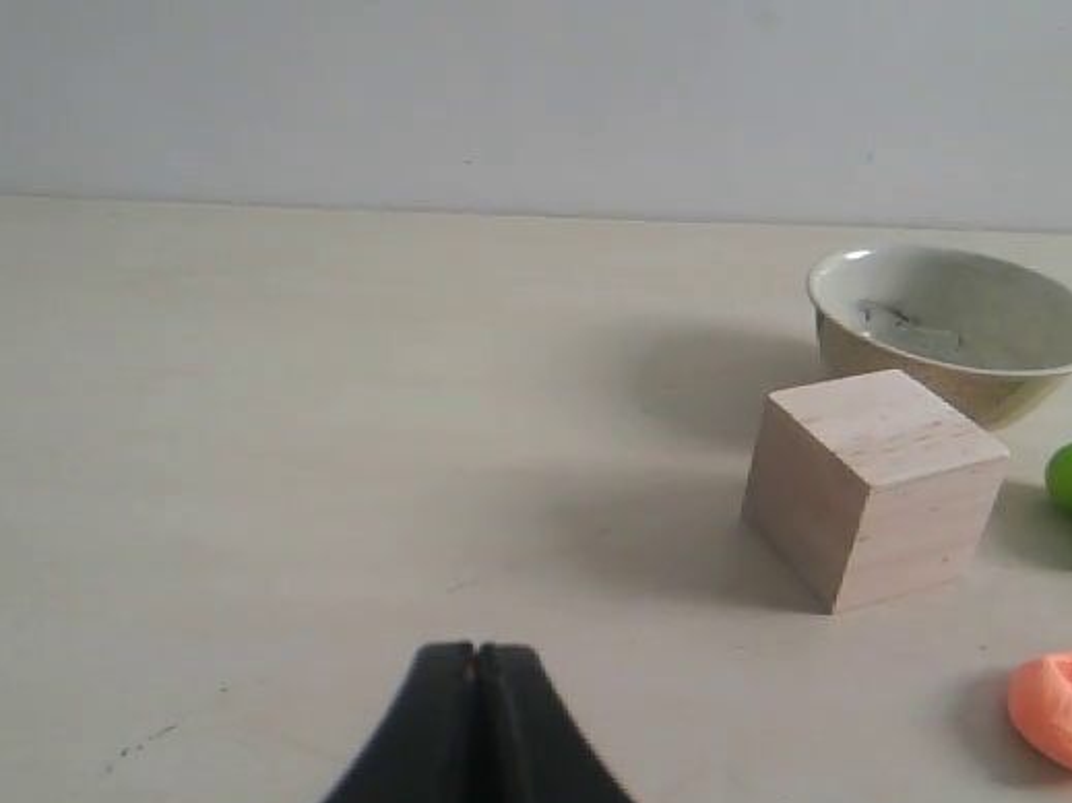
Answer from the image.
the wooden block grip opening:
9.3 centimeters.
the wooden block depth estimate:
33.9 centimeters.
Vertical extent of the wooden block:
6.1 centimeters.
